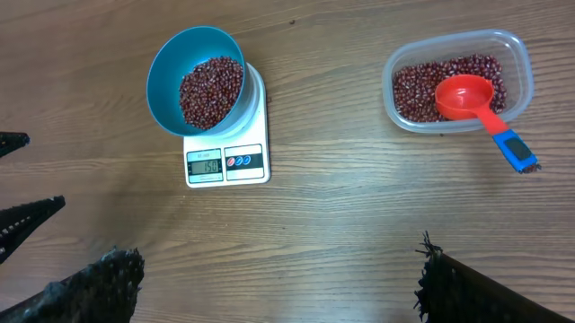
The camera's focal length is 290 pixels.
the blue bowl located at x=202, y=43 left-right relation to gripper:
left
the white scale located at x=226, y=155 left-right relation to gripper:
left
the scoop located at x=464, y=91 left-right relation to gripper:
right
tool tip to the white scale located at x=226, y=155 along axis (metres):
0.37
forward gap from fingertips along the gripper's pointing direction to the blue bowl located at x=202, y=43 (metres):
0.42
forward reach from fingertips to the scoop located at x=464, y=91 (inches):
12
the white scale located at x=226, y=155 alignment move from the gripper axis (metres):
0.10 left and 0.12 down
